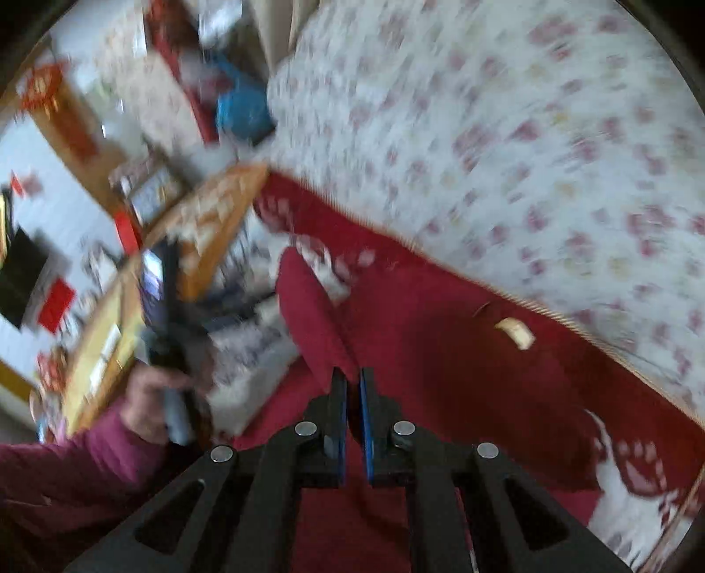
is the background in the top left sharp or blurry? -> The top-left background is blurry.
distance from camera to the surface at (541, 465)? Answer in cm. -> 17
Find the real distance, not the image one, between the small cream tag at (516, 333) and the dark red garment at (441, 347). Answer in cm. -> 10
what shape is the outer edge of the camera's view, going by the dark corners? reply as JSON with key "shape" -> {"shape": "round"}
At what distance from the camera does the dark red garment at (441, 347) appear? Answer in cm. -> 30
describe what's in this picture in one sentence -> A black gripper is over a dark red garment lying on floral and red patterned fabric, with a person's hand holding a dark device on the left and a cluttered room behind.
